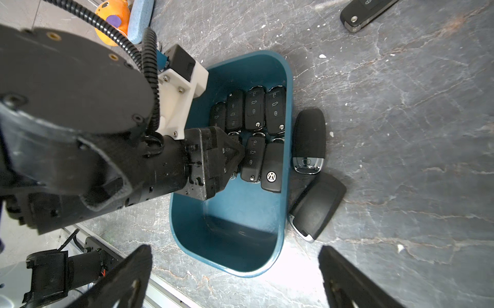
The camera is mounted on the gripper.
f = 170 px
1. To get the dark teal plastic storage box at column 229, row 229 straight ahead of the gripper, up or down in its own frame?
For pointing at the dark teal plastic storage box at column 229, row 229, the required vertical shift in the gripper frame is down.
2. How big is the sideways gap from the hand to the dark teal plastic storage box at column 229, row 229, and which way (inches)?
Roughly 0.6 inches left for the dark teal plastic storage box at column 229, row 229.
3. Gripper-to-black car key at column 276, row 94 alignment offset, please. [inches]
Move 2.1 inches right and 1.9 inches up.
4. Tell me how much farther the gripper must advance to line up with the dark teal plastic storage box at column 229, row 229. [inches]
4.9 inches ahead.
